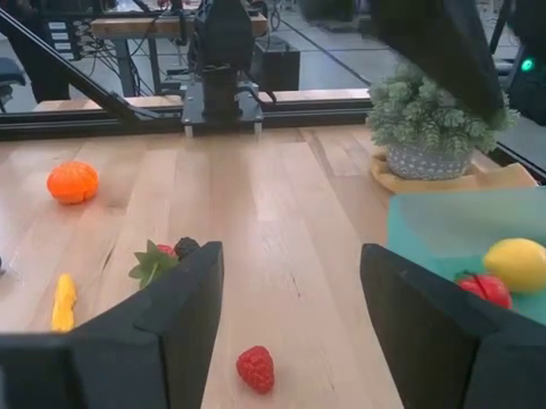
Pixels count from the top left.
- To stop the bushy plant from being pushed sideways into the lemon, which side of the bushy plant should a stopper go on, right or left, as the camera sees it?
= right
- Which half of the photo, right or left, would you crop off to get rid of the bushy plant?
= right
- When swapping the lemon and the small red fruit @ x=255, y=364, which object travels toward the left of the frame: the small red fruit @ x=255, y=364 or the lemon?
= the lemon
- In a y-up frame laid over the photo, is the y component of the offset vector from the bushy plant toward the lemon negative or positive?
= negative
